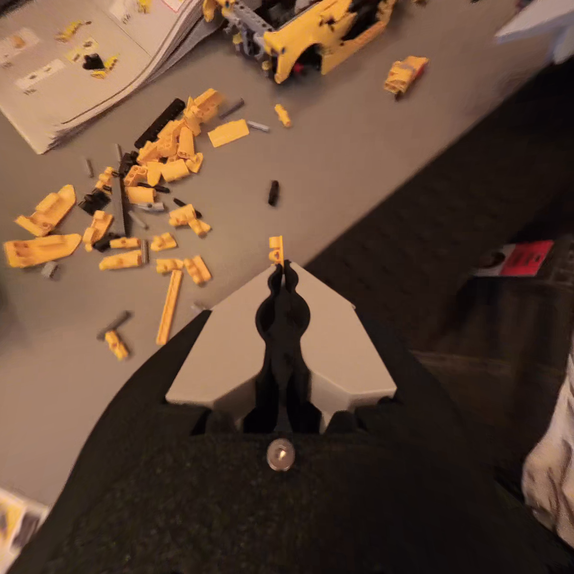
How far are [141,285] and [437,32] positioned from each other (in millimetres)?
436

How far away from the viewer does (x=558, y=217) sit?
0.244 meters

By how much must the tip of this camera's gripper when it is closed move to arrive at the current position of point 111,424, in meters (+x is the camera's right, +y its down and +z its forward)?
(-0.042, 0.048, -0.094)

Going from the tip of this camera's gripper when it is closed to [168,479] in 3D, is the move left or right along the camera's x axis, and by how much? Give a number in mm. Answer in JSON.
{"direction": "left", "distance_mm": 23}

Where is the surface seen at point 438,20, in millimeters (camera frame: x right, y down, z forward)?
(181, -318, 288)

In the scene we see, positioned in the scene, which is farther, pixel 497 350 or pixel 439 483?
pixel 497 350

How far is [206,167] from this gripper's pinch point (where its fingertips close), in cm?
16.5

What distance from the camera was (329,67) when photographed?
0.267 meters

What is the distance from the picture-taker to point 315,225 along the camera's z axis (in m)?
0.232

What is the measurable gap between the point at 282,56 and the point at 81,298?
0.287 m

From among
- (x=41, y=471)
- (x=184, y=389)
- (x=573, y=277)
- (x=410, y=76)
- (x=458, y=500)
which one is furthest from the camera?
(x=410, y=76)

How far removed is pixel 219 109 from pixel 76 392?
1.001ft

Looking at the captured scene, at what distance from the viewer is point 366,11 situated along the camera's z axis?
0.899 feet

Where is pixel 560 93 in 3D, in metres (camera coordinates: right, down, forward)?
(0.272, -0.192, 0.239)

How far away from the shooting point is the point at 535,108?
0.236 meters

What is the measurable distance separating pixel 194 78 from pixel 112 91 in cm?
8.8

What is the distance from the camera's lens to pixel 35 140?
0.250m

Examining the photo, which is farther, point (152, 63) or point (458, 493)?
point (152, 63)

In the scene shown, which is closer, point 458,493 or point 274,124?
point 458,493

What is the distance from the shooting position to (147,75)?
26.2cm

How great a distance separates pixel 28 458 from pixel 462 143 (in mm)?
461

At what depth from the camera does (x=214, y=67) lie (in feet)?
0.898

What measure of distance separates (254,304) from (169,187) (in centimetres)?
20.6

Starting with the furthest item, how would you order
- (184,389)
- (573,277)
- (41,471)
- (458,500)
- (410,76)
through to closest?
1. (410,76)
2. (573,277)
3. (41,471)
4. (184,389)
5. (458,500)

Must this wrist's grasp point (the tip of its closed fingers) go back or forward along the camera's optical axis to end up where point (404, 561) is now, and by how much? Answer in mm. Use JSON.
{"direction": "back", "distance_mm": 115}

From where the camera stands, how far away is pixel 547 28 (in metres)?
0.170

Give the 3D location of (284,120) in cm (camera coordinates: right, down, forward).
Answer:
(-0.3, -17.3, 25.0)
